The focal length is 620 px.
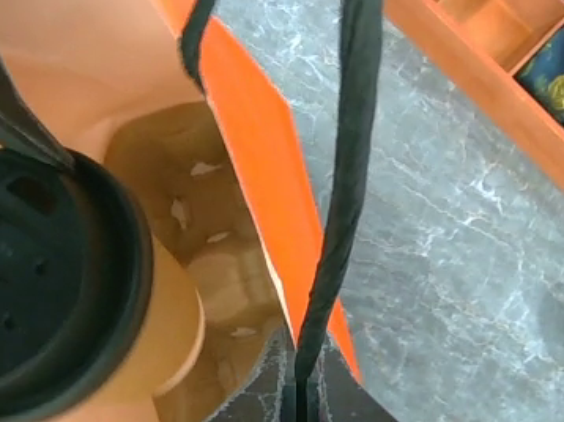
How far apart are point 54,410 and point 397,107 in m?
0.38

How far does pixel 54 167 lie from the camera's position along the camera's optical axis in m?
0.18

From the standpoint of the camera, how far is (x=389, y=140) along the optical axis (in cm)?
48.4

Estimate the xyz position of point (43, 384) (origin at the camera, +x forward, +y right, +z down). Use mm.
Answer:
(170, -66, 48)

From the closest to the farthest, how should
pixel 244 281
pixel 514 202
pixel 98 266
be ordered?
pixel 98 266
pixel 244 281
pixel 514 202

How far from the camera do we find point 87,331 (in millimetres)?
169

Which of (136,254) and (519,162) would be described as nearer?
(136,254)

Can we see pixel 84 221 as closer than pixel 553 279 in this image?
Yes

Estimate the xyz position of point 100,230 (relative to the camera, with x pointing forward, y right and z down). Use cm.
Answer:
(17.6, -5.1, 0.6)

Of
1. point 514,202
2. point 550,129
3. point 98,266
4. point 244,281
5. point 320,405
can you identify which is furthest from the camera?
point 514,202

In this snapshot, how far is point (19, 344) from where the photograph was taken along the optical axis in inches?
6.54

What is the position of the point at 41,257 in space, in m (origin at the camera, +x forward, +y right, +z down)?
(0.174, -0.067, 0.013)

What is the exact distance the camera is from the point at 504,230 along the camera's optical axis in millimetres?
480

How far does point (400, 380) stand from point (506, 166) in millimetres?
193

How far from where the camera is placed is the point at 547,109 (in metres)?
0.46

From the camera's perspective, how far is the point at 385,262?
0.46 meters

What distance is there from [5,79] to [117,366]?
0.265ft

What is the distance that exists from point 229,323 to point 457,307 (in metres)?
0.19

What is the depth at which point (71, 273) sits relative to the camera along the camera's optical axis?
0.554 feet

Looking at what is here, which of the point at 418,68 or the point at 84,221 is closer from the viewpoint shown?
the point at 84,221

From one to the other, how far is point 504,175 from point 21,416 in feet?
1.36

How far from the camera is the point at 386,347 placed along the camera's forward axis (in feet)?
1.46
